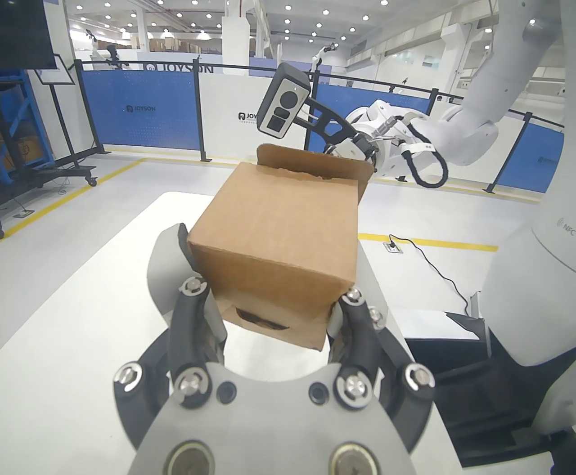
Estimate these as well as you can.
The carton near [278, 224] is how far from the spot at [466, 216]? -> 304.4 cm.
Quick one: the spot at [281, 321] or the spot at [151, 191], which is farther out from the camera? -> The spot at [151, 191].
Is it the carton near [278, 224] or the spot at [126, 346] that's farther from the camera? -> The spot at [126, 346].
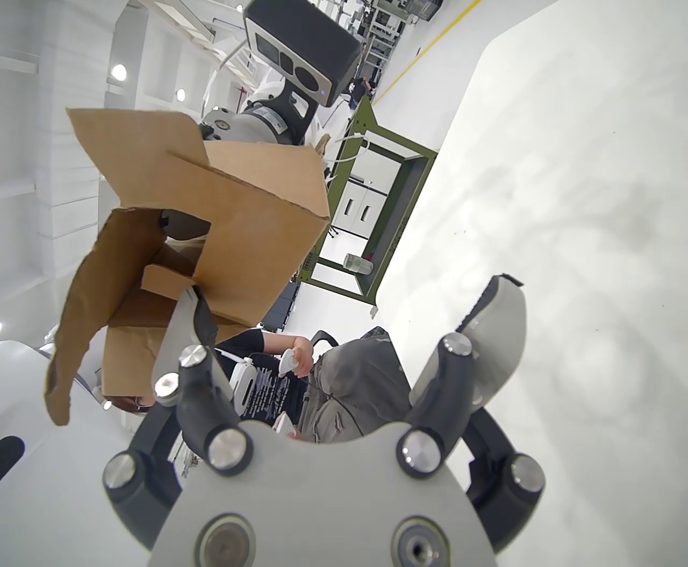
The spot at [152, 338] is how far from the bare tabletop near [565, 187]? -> 37.0 cm.
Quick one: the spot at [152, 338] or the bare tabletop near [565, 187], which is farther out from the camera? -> The bare tabletop near [565, 187].
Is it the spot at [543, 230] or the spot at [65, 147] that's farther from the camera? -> The spot at [65, 147].
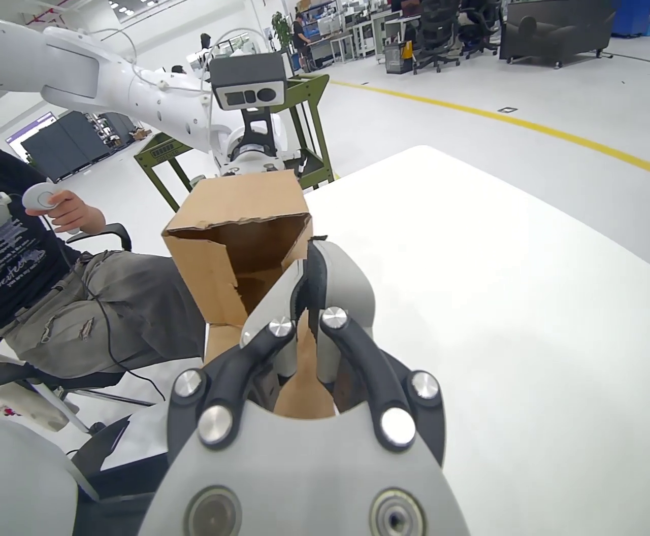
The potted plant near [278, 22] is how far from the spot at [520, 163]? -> 529.4 cm.
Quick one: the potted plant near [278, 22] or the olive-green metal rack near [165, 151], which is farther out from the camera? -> The potted plant.
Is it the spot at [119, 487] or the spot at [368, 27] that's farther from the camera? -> The spot at [368, 27].
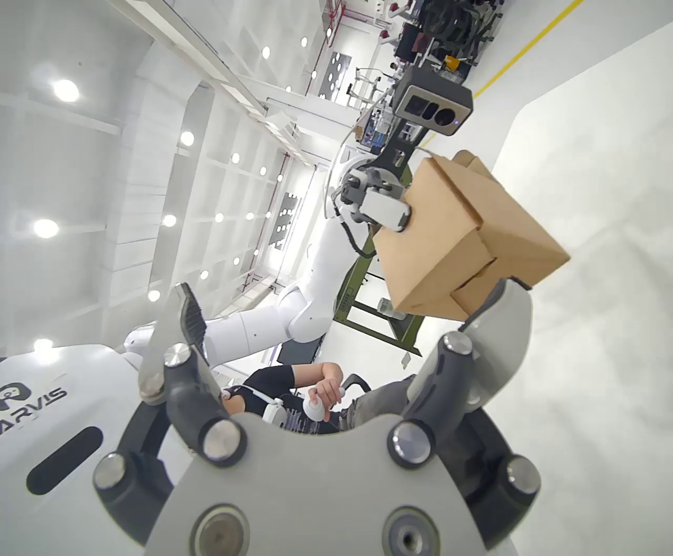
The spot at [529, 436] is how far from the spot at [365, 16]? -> 845.0 cm.
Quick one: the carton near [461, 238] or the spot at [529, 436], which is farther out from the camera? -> The spot at [529, 436].
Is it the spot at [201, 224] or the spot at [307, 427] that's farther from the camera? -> The spot at [201, 224].
